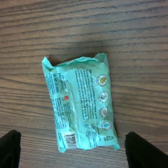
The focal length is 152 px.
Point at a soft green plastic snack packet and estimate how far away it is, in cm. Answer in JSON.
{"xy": [80, 100], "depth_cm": 16.7}
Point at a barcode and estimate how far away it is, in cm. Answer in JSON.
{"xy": [69, 138], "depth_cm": 18.4}
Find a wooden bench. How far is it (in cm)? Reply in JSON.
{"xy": [162, 46], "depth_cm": 17.1}
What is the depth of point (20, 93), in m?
0.205
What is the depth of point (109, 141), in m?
0.179
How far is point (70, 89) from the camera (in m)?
0.166
